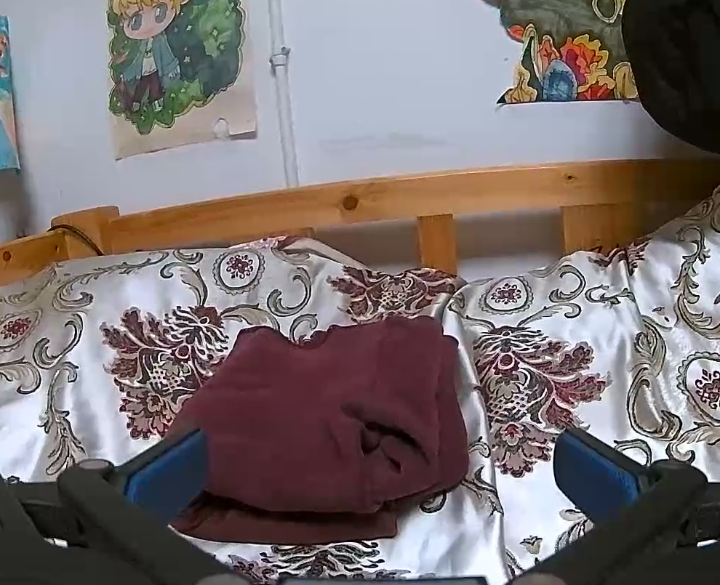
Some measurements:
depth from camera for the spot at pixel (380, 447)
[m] Roughly 0.355 meters
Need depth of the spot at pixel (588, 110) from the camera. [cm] Roughly 68.5 centimeters
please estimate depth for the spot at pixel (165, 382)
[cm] Roughly 50.5 centimeters
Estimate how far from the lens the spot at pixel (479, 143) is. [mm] Roughly 725 millimeters
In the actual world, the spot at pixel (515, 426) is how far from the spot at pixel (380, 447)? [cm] Roughly 13.2 centimeters
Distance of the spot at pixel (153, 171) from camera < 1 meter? Yes
